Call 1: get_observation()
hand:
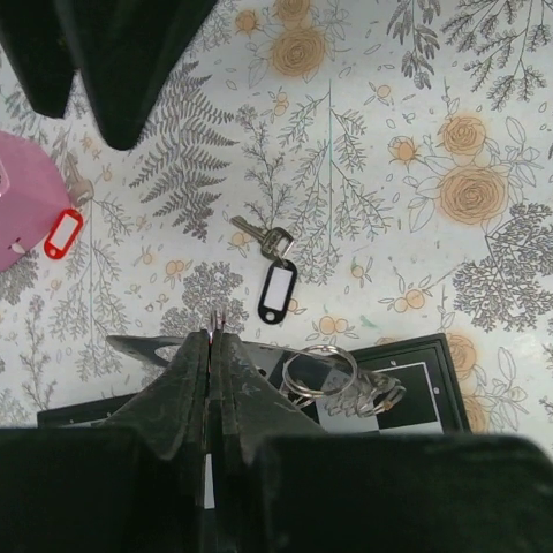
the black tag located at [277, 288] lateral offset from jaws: 4.0 centimeters right
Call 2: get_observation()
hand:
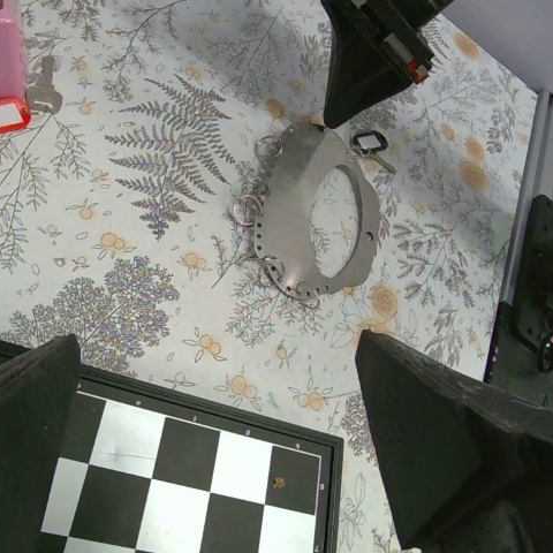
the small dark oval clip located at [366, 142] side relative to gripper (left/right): Right
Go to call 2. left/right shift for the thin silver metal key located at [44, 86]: 13.1 centimeters left
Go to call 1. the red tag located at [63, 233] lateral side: Left
